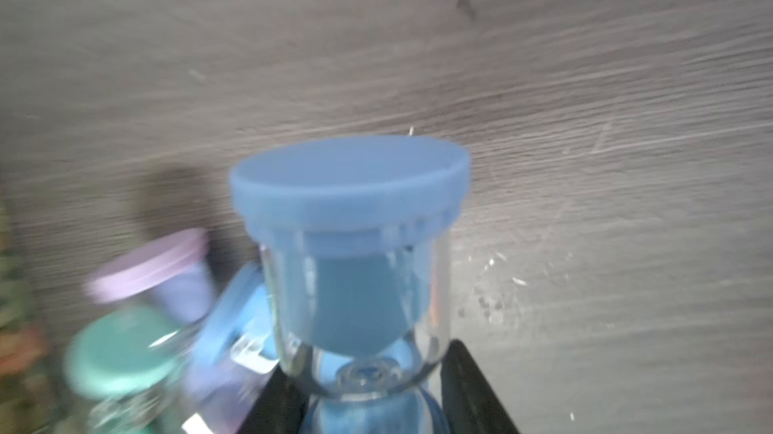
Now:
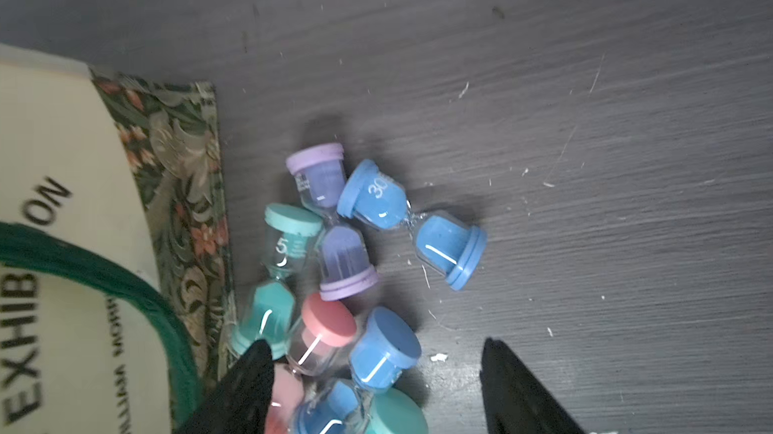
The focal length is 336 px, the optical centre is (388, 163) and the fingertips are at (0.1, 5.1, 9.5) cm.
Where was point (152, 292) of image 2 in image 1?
out of view
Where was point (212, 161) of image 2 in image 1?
out of view
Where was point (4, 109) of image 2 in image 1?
out of view
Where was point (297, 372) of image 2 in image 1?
out of view
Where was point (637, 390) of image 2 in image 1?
out of view
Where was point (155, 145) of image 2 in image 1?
out of view
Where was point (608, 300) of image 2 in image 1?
[577, 419]
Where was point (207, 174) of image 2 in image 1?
out of view
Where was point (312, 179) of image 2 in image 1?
[156, 294]
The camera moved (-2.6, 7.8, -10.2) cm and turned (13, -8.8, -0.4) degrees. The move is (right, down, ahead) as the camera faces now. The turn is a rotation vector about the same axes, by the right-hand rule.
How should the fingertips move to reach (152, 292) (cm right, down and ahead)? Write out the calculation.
Match in image 1: out of view, so can't triangulate
Depth by eye ~ 18.2 cm
Right of the camera ~ -12.8 cm
Down from the camera ~ 6.5 cm
From the fingertips = (right, down, depth) - fingertips = (-12.8, 6.5, 18.2) - (0.1, 5.1, 9.5) = (-12.9, 1.4, 8.7) cm
If I closed now, would that point be between the fingertips? no
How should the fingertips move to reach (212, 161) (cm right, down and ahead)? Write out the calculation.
Match in image 1: out of view, so can't triangulate
Depth by eye ~ 29.0 cm
Right of the camera = (x - centre x) * depth / focal length = (212 - 388) * 29.0 / 336 = -15.2 cm
Down from the camera = (y - centre y) * depth / focal length = (161 - 163) * 29.0 / 336 = -0.2 cm
From the fingertips = (right, down, depth) - fingertips = (-15.2, -0.2, 29.0) - (0.1, 5.1, 9.5) = (-15.3, -5.3, 19.5) cm
If I closed now, would that point be between the fingertips? no
